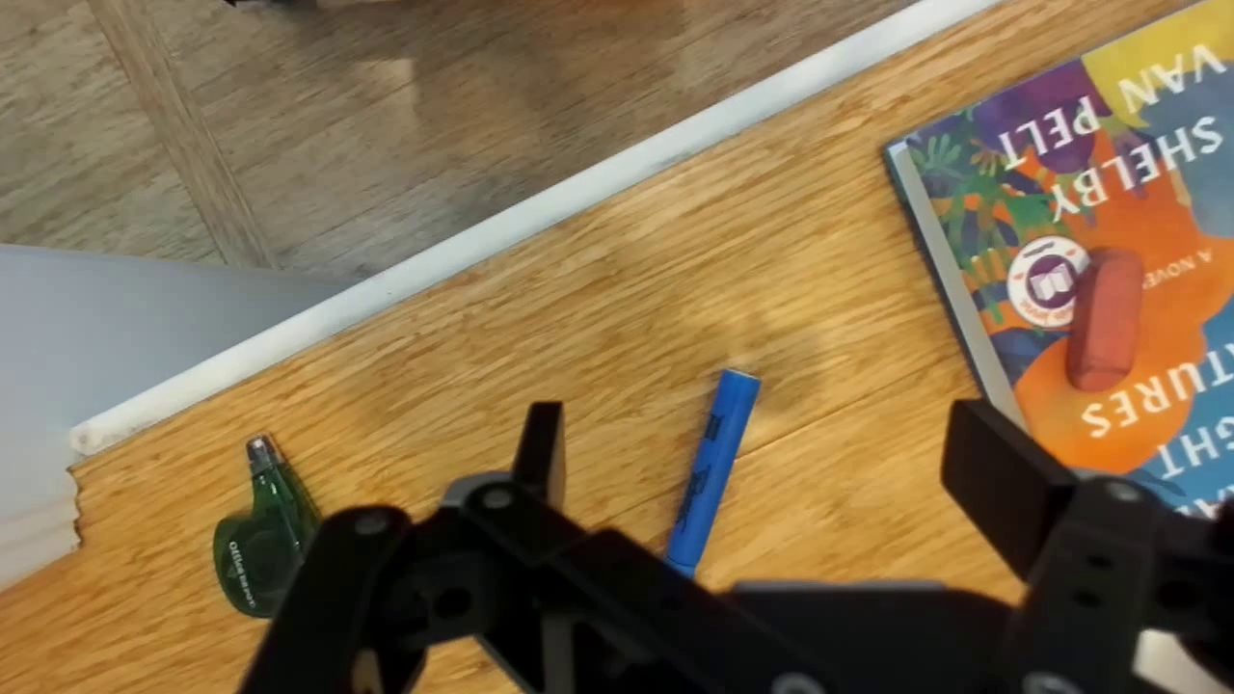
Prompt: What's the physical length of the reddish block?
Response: Around 58 millimetres, longest side.

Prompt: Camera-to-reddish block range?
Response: 287 millimetres or so.

